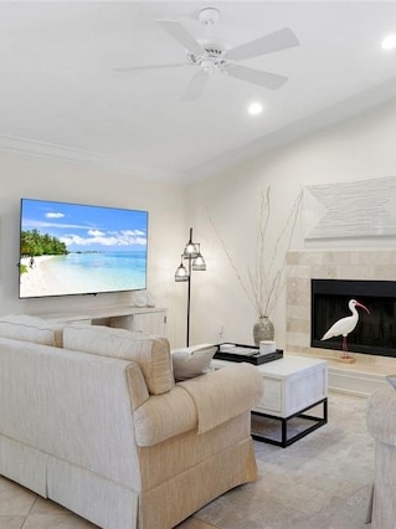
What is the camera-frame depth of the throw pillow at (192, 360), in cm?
246.9
